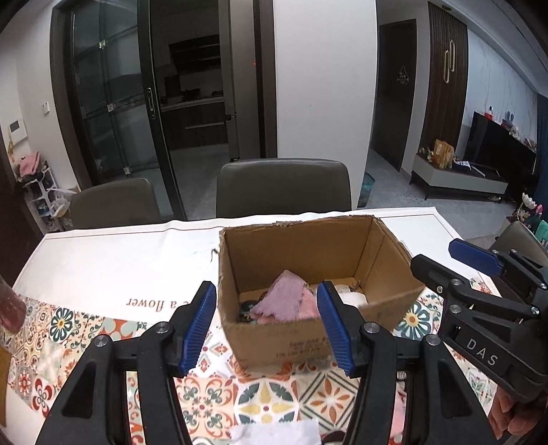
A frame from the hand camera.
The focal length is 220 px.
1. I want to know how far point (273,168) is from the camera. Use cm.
It's about 58.7 centimeters away.
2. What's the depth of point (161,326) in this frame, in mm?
I'd estimate 72 millimeters.
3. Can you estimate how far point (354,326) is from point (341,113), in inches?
Somewhere around 52.0 inches.
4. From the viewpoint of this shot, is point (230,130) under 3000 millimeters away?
yep
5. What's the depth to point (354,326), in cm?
I'd say 7.9 centimeters.
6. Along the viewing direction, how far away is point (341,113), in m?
Roughly 1.146 meters from the viewpoint.
